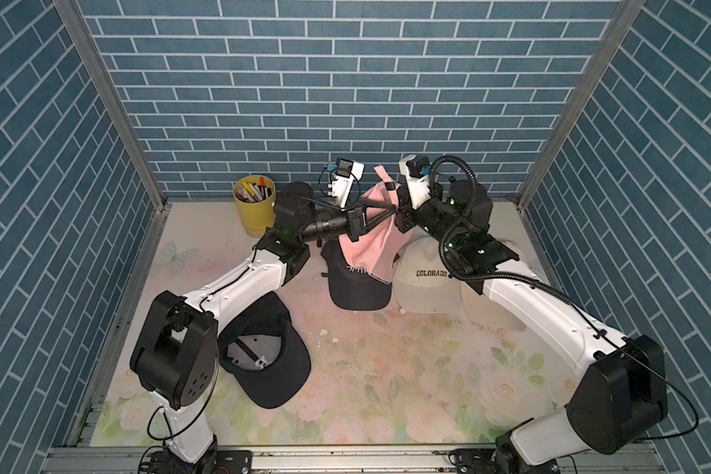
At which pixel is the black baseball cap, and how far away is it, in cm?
(260, 344), 91.6 cm
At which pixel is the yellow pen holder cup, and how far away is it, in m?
(253, 206), 1.048 m
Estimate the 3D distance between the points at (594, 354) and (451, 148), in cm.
78.1
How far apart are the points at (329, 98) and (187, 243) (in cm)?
57.7
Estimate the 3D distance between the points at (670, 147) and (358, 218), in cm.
62.7
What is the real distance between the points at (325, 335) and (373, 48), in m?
0.70
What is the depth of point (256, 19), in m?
0.84
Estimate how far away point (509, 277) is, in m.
0.55
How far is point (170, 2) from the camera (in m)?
0.82
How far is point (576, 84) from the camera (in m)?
0.97
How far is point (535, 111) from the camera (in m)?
1.02
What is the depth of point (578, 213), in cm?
100.5
